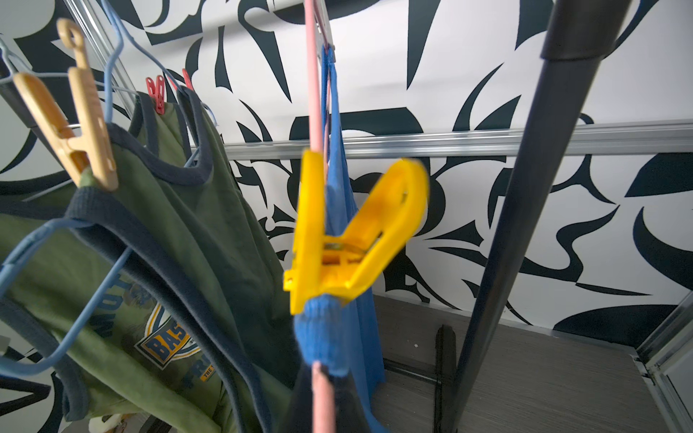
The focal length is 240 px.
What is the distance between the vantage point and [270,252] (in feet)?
1.384

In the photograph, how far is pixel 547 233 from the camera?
454 millimetres

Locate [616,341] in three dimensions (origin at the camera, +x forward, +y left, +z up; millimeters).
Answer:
(498, -581, -235)

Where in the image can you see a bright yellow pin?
[352, 240]

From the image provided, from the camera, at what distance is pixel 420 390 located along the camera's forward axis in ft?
1.601

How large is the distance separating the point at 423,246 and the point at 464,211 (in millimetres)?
124

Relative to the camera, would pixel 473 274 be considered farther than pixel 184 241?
Yes

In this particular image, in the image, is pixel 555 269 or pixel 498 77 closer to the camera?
pixel 498 77

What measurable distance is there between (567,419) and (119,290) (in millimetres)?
749

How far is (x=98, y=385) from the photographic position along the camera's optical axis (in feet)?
1.046

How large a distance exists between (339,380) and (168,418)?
449 millimetres

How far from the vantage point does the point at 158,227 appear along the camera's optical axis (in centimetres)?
16.6

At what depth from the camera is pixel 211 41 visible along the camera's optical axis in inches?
18.98

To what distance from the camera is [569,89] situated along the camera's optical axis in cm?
11.8

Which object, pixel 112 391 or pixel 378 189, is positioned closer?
pixel 378 189

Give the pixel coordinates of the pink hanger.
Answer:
(314, 93)

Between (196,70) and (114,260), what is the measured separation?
0.532m

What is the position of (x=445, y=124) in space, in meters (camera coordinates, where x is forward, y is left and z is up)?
(0.418, -0.193, 0.151)

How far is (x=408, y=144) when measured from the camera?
1.432 feet
